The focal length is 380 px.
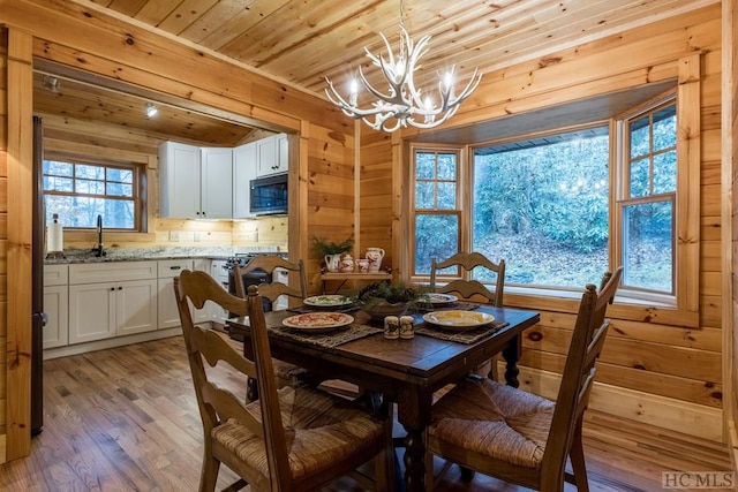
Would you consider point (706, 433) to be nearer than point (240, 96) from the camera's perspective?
Yes

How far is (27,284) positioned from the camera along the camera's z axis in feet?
6.31

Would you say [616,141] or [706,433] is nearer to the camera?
[706,433]

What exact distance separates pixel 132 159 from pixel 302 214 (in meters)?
2.67

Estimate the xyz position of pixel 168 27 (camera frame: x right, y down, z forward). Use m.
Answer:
(-1.22, -1.34, 2.32)

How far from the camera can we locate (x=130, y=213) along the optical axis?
4566 millimetres

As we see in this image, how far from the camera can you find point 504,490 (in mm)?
1673

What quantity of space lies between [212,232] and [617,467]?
483cm

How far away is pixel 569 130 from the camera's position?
293cm

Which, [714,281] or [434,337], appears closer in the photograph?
[434,337]

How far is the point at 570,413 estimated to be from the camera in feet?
3.53

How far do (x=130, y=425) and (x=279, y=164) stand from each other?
9.16ft

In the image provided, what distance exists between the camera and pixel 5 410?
1.88m

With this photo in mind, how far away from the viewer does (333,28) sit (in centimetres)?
237

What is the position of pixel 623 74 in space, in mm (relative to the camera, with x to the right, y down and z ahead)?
(1549, -1046, 2307)

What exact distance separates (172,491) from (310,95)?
2.91m

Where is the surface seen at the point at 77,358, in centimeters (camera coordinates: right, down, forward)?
(-262, 102, 341)

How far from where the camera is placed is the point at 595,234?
9.29 feet

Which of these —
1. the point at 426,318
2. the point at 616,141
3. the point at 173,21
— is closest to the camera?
the point at 426,318

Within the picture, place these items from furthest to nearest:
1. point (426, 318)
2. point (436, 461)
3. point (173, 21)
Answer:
point (173, 21)
point (436, 461)
point (426, 318)

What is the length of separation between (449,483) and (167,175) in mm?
4298

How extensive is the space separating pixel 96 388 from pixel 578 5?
4.01 metres

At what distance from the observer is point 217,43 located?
2516 mm
